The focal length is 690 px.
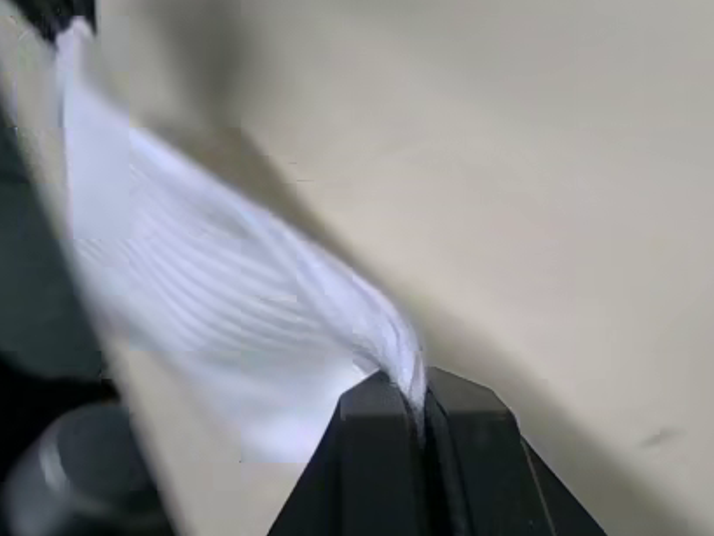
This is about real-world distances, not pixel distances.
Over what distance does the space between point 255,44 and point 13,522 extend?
29.0 cm

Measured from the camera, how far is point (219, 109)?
0.772 feet

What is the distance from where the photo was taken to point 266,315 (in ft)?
0.395

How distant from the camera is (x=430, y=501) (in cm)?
7.1

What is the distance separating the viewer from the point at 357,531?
0.061 m

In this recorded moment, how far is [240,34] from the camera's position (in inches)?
9.74

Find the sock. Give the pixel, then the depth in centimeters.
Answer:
(215, 306), 12.8 centimeters

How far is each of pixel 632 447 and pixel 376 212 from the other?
8.7 centimetres

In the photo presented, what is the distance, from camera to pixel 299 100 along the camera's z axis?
0.720ft

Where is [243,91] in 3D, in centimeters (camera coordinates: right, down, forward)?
(-3.8, -5.9, 23.3)

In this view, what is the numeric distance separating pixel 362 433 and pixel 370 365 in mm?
32

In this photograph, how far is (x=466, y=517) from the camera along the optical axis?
6.2cm

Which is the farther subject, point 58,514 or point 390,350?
point 58,514

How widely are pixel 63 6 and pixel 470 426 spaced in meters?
0.173

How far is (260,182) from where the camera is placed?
0.690 feet

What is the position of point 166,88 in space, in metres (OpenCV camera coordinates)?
(-0.070, -0.065, 0.254)

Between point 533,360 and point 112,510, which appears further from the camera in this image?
point 112,510

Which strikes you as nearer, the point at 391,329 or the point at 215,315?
the point at 391,329
